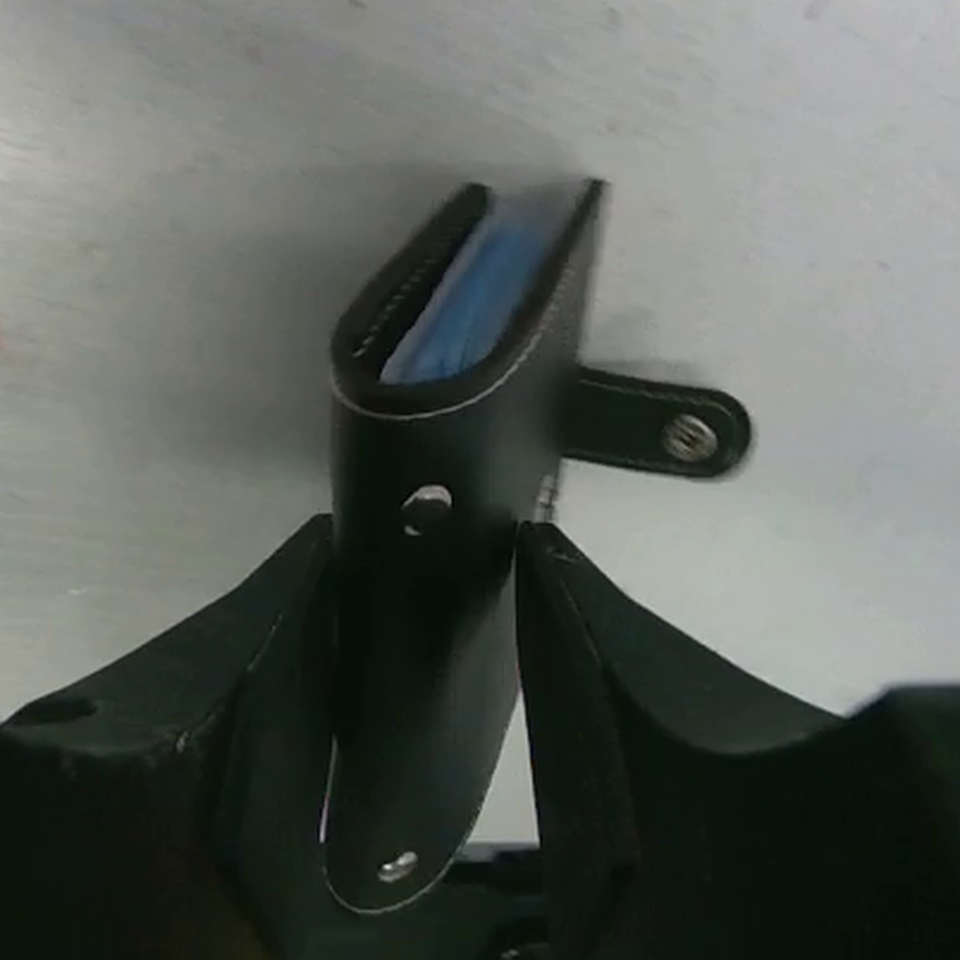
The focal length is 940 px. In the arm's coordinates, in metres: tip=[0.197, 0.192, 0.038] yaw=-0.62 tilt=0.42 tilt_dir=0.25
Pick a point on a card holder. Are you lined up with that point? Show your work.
Card holder: at (454, 366)
Going straight down, the gripper lands at: (430, 540)
Offset right in the picture ≈ -0.002 m
Offset up in the picture ≈ 0.040 m
Picture right, in the arm's axes = (cos(yaw), sin(yaw)) = (cos(-0.62), sin(-0.62)) = (0.814, -0.581)
Picture up, in the arm's axes = (-sin(yaw), cos(yaw)) = (0.581, 0.814)
Move = offset right * picture right + offset up * picture up = -0.002 * (0.814, -0.581) + 0.040 * (0.581, 0.814) = (0.022, 0.034) m
New position = tip + move = (0.197, 0.192) + (0.022, 0.034) = (0.219, 0.226) m
Distance to move = sqrt(0.022^2 + 0.034^2) = 0.040 m
Lined up (within 0.02 m)? 0.040 >= 0.02, so no
